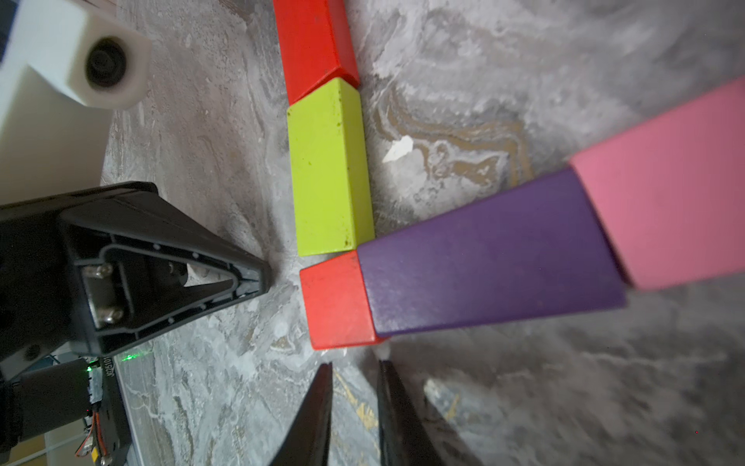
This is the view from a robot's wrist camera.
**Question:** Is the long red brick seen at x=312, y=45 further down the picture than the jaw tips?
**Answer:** no

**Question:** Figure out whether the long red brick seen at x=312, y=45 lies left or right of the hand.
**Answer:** left

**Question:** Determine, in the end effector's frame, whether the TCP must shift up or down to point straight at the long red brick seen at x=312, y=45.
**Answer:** up

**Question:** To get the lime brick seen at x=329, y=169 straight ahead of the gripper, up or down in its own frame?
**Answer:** up

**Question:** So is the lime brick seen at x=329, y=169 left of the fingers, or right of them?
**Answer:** left

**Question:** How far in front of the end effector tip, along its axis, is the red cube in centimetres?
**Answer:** 1.0

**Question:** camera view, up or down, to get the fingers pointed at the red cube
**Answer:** up

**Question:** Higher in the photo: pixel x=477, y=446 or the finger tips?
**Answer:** the finger tips

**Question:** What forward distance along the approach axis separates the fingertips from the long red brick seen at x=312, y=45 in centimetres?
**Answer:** 6.0

